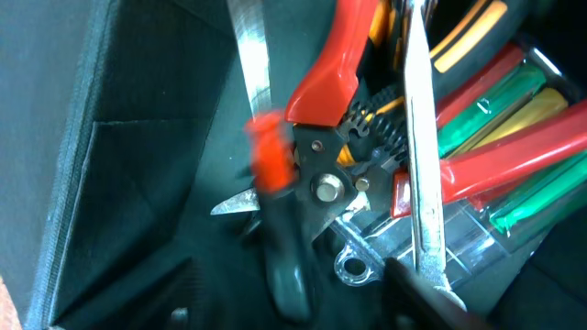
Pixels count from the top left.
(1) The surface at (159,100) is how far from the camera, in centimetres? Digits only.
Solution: 11.4
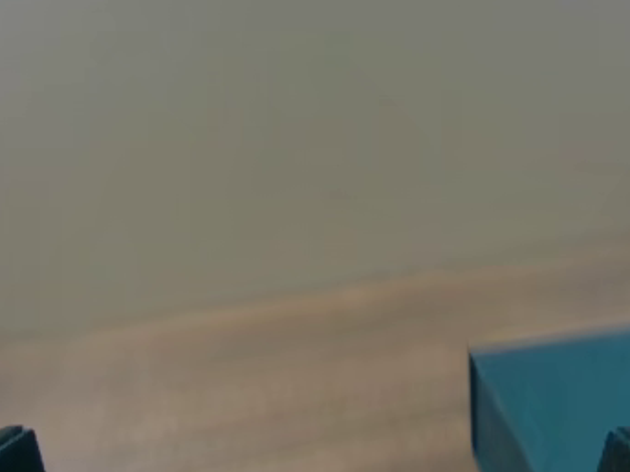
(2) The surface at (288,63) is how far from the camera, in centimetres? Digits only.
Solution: 56.8
